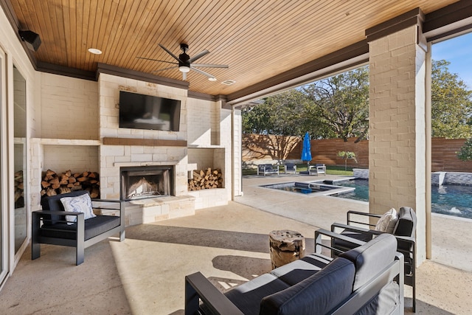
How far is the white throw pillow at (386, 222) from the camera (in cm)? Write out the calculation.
Edges: (392, 207), (383, 232)
Actual size ≈ 26.7 cm
Apparent size = √((392 - 383)² + (232 - 207)²) = 27 px
Focal length ≈ 220 px
Distance = focal length · actual size / apparent size = 220 · 26.7 / 27 = 217.6 cm
